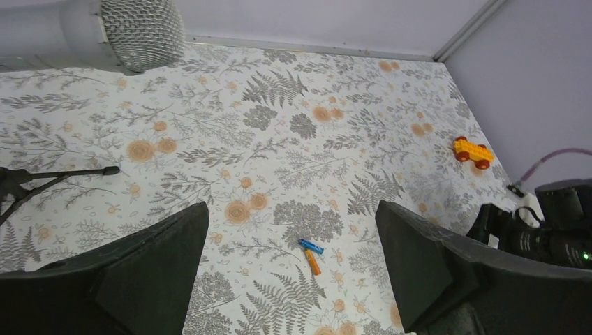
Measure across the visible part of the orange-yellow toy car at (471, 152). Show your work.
Actual size ≈ 10.4 cm
Endpoints: (453, 145), (491, 161)
Size in pixels = √((491 − 453)² + (161 − 145)²) = 41 px
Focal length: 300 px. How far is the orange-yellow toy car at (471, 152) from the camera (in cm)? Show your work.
Distance = focal length × actual size ÷ size in pixels = 300 × 10.4 ÷ 41 = 76.1 cm
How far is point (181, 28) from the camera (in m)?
0.186
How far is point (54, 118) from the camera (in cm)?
45.1
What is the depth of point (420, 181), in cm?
66.8
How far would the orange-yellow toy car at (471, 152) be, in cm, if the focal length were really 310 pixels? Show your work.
Distance = focal length × actual size ÷ size in pixels = 310 × 10.4 ÷ 41 = 78.6 cm
